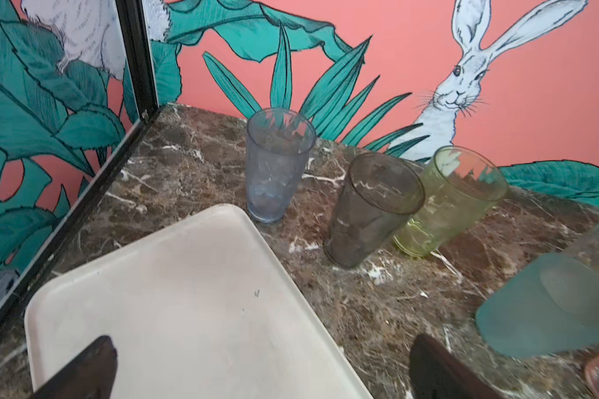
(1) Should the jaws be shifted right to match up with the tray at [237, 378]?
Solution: Nope.
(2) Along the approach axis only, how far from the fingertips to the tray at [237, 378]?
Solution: 13.1 centimeters.
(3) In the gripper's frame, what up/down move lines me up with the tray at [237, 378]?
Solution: 22.5 centimeters down.
